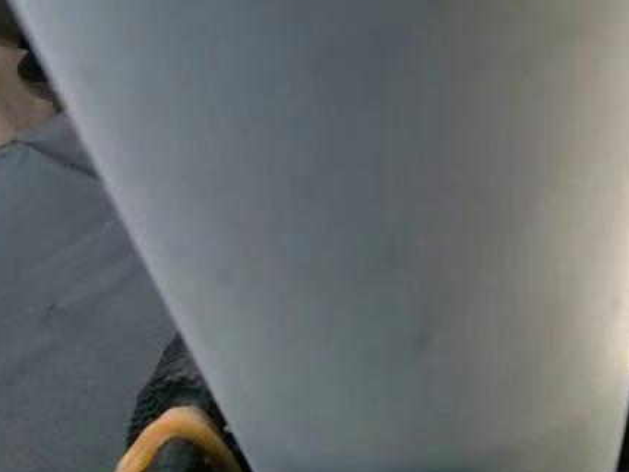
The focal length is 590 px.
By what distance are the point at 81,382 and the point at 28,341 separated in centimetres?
3.6

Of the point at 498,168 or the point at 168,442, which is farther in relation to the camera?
the point at 168,442

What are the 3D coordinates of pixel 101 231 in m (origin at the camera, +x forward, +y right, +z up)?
(0.316, -0.110, 0.003)

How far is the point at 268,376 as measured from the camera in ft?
0.202

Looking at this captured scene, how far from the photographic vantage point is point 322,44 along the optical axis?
0.039m

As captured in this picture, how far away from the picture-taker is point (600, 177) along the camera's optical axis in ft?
0.156

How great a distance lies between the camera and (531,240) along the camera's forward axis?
49 millimetres

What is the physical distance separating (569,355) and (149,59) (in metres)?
0.047

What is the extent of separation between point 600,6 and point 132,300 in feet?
0.856

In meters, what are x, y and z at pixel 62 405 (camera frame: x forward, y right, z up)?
(0.235, -0.095, -0.064)

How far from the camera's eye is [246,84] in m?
0.041

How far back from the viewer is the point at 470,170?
0.146ft

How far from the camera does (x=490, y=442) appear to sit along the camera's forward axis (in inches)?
2.45

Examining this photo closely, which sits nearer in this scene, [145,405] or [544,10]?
[544,10]

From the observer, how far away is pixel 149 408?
2.93 inches

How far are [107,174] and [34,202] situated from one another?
31.5 centimetres

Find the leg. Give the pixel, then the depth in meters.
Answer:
(372, 152), 0.043 meters

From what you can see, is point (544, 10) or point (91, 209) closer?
point (544, 10)
